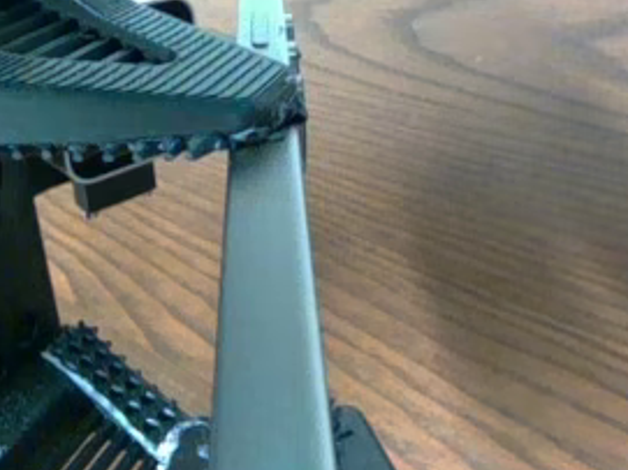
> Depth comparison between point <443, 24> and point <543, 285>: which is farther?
Point <443, 24>
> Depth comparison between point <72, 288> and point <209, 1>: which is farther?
Point <209, 1>
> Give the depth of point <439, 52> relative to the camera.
44 cm
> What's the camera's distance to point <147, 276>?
43 cm
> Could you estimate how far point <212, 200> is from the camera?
45 cm
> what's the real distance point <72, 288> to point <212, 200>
10 cm
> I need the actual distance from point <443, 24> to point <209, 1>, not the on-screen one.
21 cm
